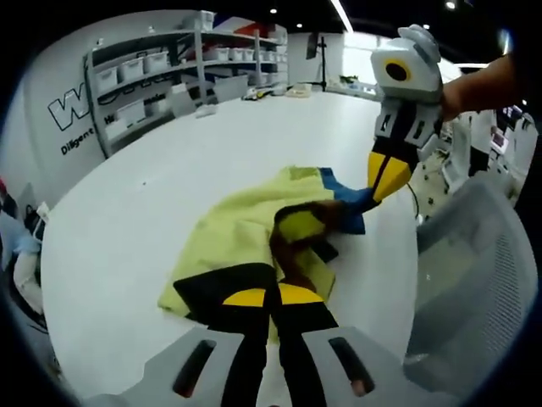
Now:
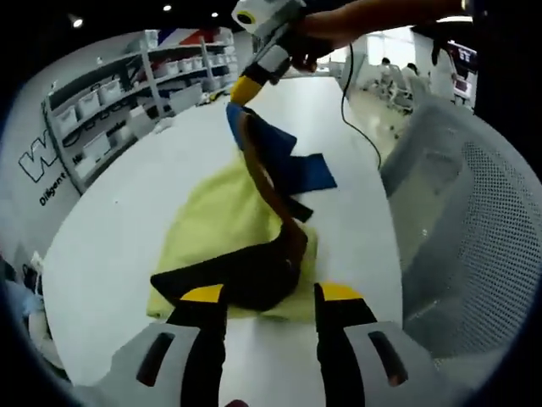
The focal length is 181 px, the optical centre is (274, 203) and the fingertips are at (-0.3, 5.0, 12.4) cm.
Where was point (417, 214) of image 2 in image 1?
[438, 275]
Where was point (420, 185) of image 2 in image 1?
[449, 251]
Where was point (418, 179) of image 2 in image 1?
[449, 245]
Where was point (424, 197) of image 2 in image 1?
[449, 261]
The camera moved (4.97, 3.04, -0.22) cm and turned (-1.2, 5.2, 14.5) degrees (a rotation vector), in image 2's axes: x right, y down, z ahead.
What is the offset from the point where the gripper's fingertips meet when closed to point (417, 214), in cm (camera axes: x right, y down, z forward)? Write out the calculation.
Match in image 1: (438, 275)
Lens distortion: too large to triangulate
Depth by eye ≈ 17.0 cm
Right of the camera ≈ 17.6 cm
Down from the camera ≈ 1.3 cm
From the fingertips = (right, down, depth) - fingertips = (17.6, 1.3, 17.0) - (-0.3, 5.0, 12.4) = (17.9, -3.7, 4.6) cm
If I closed now, would that point be between the fingertips? no
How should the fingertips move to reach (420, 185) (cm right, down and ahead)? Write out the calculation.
Match in image 1: (449, 251)
Lens distortion: too large to triangulate
Depth by eye ≈ 17.9 cm
Right of the camera ≈ 19.2 cm
Down from the camera ≈ -2.3 cm
From the fingertips = (right, down, depth) - fingertips = (19.2, -2.3, 17.9) - (-0.3, 5.0, 12.4) = (19.5, -7.3, 5.5) cm
If I closed now, would that point be between the fingertips? no
